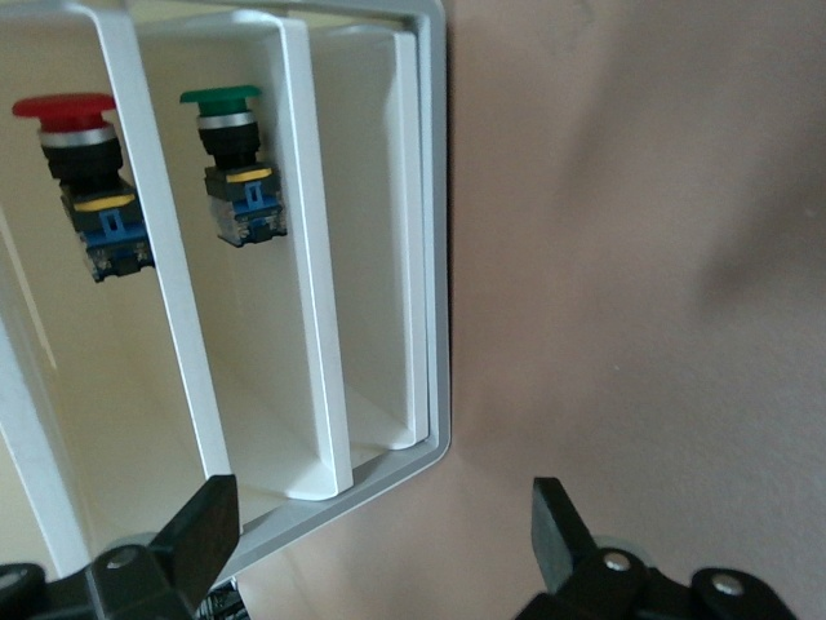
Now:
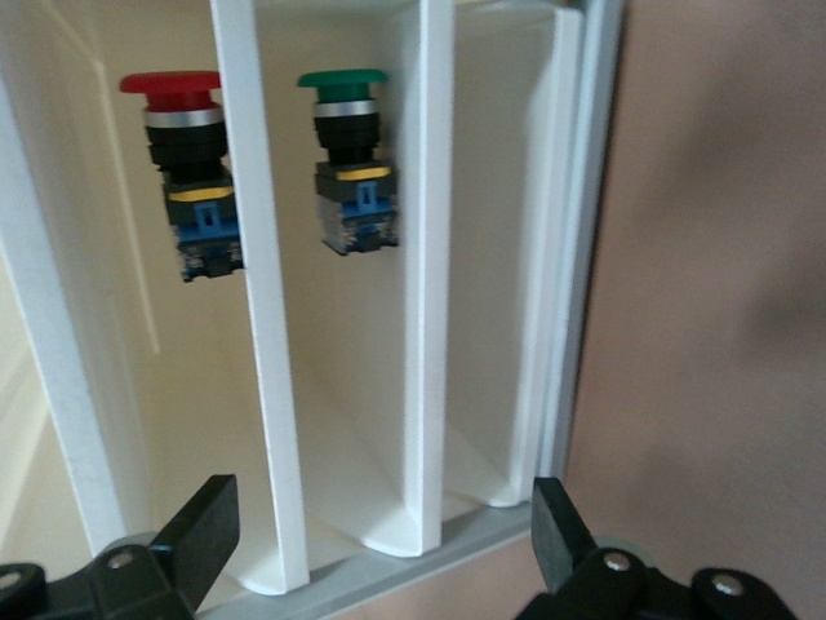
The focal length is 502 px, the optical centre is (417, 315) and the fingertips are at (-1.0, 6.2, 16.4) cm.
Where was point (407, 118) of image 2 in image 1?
[281, 125]
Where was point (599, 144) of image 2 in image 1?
[442, 140]
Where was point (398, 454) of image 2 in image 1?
[308, 415]
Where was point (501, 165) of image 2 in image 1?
[368, 160]
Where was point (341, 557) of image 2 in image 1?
[269, 509]
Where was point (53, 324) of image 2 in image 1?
out of view
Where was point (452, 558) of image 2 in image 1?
[364, 495]
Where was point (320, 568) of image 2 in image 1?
[252, 521]
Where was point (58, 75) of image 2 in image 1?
out of view
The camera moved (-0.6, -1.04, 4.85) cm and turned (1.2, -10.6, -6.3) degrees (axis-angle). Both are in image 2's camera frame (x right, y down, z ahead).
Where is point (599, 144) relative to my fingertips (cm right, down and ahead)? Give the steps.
In image 1: (442, 140)
Lens distortion: small
With the camera's turn undone = (442, 140) rotated by (-1.2, 10.6, 6.3) degrees = (556, 156)
Parallax in x = 556 - 599 = -43 px
Pixels from centre = 556 - 417 = 139 px
Depth = (focal length * move right - pixels from centre * move ahead) / parallax = (502 * (-0.6) - 139 * 4.85) / (-43) = (-301.2 - 674.15) / (-43) = -975.35 / (-43) = 22.7 cm
Right of the camera = (x - centre x) * depth / focal length = (599 - 417) * 22.7 / 502 = 8.2 cm
Down from the camera = (y - centre y) * depth / focal length = (144 - 315) * 22.7 / 502 = -7.7 cm
Offset = (right, down, depth) - fingertips = (8.2, -7.7, 22.7) - (-1.0, 6.2, 16.4) = (9.2, -13.9, 6.3) cm
Would closing now pinch that exact spot? no
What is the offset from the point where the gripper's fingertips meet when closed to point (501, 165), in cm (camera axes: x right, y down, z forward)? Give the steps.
In image 1: (368, 160)
Lens distortion: small
With the camera's turn undone = (368, 160) rotated by (-1.2, 10.6, 6.3) degrees = (478, 172)
Parallax in x = 478 - 501 = -23 px
Pixels from centre = 478 - 417 = 61 px
Depth = (focal length * move right - pixels from centre * move ahead) / parallax = (502 * (-0.6) - 61 * 4.85) / (-23) = (-301.2 - 295.85) / (-23) = -597.05 / (-23) = 26.0 cm
Right of the camera = (x - centre x) * depth / focal length = (501 - 417) * 26.0 / 502 = 4.4 cm
Down from the camera = (y - centre y) * depth / focal length = (165 - 315) * 26.0 / 502 = -7.8 cm
Offset = (right, down, depth) - fingertips = (4.4, -7.8, 26.0) - (-1.0, 6.2, 16.4) = (5.4, -14.0, 9.6) cm
Would closing now pinch that exact spot? no
